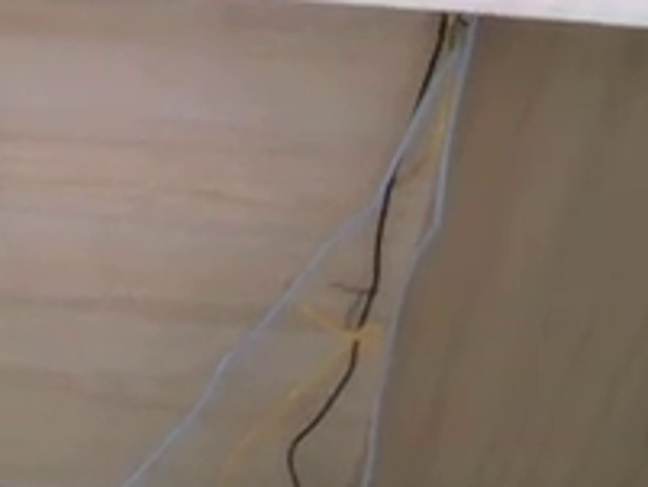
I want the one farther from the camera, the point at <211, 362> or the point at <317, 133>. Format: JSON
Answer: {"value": "point at <211, 362>"}
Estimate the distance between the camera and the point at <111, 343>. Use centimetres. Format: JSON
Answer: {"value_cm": 105.7}
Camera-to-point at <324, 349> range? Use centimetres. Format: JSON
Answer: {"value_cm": 107.8}
